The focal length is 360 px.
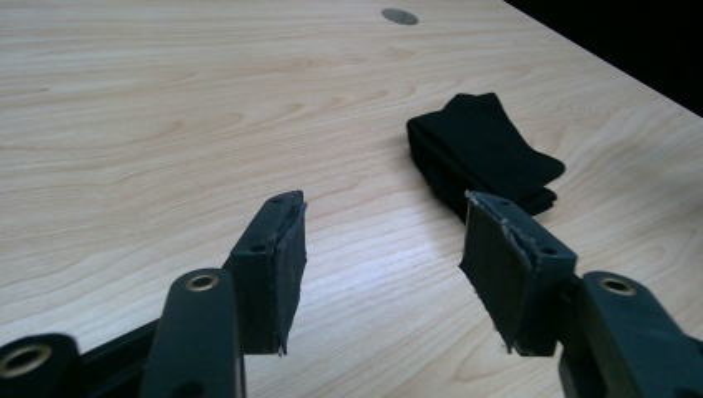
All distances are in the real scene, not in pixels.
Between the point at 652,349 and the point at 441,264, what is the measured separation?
0.163m

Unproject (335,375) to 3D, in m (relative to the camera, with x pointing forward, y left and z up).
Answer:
(0.161, 0.007, -0.079)

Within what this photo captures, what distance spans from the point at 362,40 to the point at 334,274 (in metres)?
0.296

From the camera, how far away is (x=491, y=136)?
0.850 feet

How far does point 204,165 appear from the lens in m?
0.230

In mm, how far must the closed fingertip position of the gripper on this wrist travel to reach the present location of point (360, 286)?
89

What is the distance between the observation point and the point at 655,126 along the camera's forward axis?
391 mm

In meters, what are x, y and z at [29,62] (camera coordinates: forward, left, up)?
(0.265, 0.239, 0.102)

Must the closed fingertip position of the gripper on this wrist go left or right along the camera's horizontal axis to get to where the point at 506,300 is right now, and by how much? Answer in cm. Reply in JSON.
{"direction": "right", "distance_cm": 2.5}

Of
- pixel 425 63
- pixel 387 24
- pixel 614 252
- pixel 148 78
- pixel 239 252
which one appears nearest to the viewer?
pixel 239 252

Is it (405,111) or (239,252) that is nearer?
(239,252)

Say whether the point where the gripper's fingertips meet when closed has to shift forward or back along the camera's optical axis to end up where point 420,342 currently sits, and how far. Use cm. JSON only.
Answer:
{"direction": "forward", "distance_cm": 6.6}

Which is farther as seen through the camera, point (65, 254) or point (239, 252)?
point (65, 254)

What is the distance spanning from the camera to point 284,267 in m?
0.079

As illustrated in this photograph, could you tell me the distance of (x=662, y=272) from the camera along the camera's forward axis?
0.794ft

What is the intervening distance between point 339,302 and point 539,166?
0.560 ft

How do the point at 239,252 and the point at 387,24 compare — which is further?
the point at 387,24

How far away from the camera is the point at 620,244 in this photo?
0.253 m

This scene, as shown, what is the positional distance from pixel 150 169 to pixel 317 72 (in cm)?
17.7

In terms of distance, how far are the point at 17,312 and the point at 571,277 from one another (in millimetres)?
207

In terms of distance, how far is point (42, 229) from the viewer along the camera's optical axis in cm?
18.0

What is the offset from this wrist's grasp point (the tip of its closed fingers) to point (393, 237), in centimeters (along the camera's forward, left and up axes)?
(10.6, -1.6, -1.6)

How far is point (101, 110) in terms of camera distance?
0.808ft

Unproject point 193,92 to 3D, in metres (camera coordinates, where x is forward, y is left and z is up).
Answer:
(0.278, 0.123, 0.083)

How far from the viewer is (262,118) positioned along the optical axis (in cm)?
27.3

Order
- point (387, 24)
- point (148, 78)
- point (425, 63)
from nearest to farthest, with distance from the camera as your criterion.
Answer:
point (148, 78) < point (425, 63) < point (387, 24)

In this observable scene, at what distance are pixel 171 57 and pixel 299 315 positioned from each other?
0.254 metres
